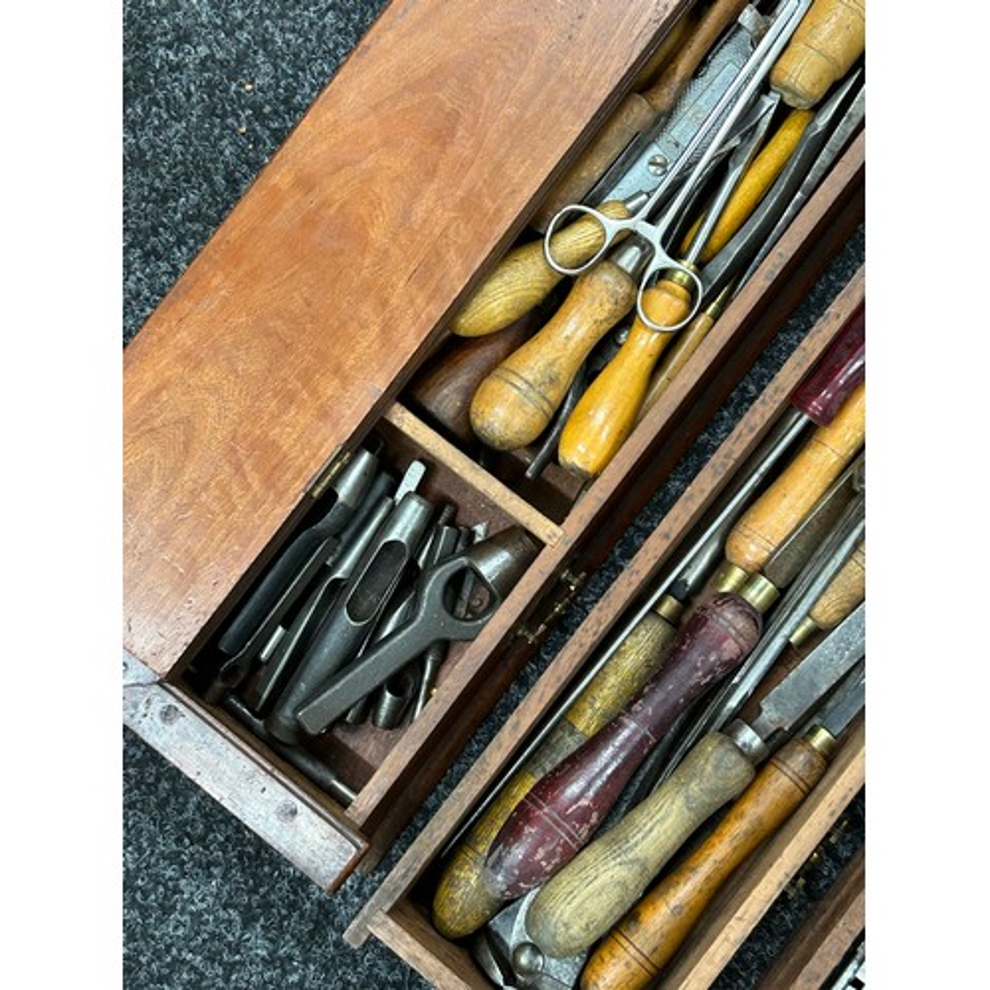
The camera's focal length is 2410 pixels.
Input: how long the metal punch @ 426,622 is? Use centimetres. Roughly is fine.
Output: 13
Input: Sanity check: how long is the wooden handle @ 565,739 really? Use centimetres. Roughly is fine.
Output: 17
